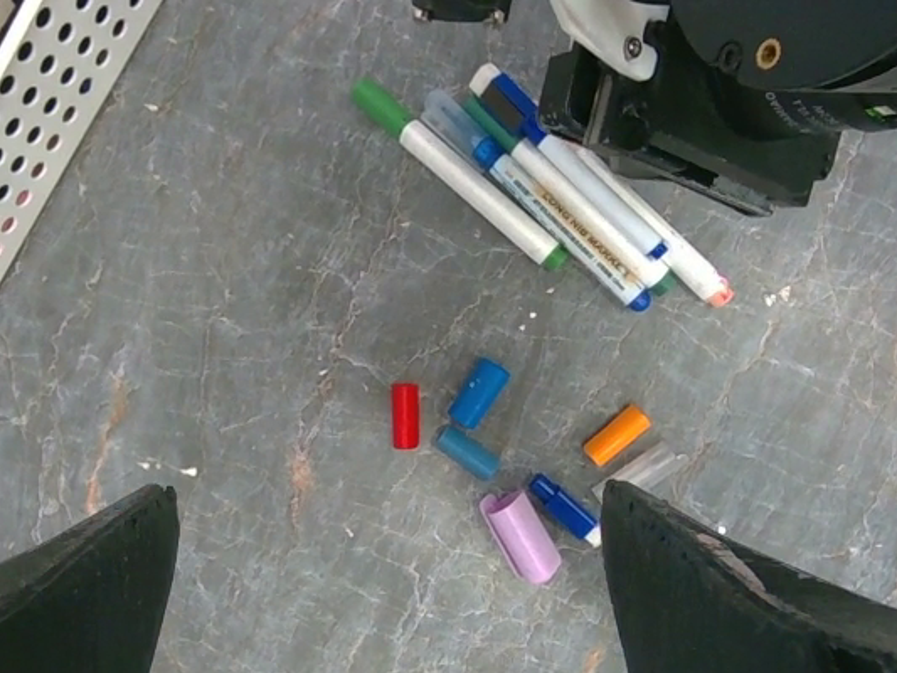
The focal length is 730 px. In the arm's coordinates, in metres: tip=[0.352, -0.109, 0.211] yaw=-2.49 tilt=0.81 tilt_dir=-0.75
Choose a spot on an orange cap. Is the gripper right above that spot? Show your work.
Orange cap: pixel (628, 424)
Spot straight below the gripper: (459, 413)
Offset right in the picture ≈ 0.076 m
Offset up in the picture ≈ -0.005 m
Picture right, in the arm's axes = (cos(yaw), sin(yaw)) = (cos(-2.49), sin(-2.49)) = (-0.795, -0.606)
Picture up, in the arm's axes = (-sin(yaw), cos(yaw)) = (0.606, -0.795)
Move = offset right × picture right + offset up × picture up = 0.076 × (-0.795, -0.606) + (-0.005) × (0.606, -0.795) = (-0.063, -0.042) m
New position = tip + move = (0.352, -0.109) + (-0.063, -0.042) = (0.289, -0.151) m
Distance to move = √((-0.063)² + (-0.042)²) = 0.076 m
Lined up (within 0.02 m)? 0.076 ≥ 0.02, so no
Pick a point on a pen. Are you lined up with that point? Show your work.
Pen: pixel (376, 101)
Spot straight below the gripper: (459, 413)
Offset right in the picture ≈ -0.037 m
Offset up in the picture ≈ 0.139 m
Picture right, in the arm's axes = (cos(yaw), sin(yaw)) = (cos(-2.49), sin(-2.49)) = (-0.795, -0.606)
Picture up, in the arm's axes = (-sin(yaw), cos(yaw)) = (0.606, -0.795)
Move = offset right × picture right + offset up × picture up = -0.037 × (-0.795, -0.606) + 0.139 × (0.606, -0.795) = (0.114, -0.088) m
New position = tip + move = (0.352, -0.109) + (0.114, -0.088) = (0.466, -0.197) m
Distance to move = √(0.114² + (-0.088)²) = 0.144 m
Lined up (within 0.02 m)? 0.144 ≥ 0.02, so no
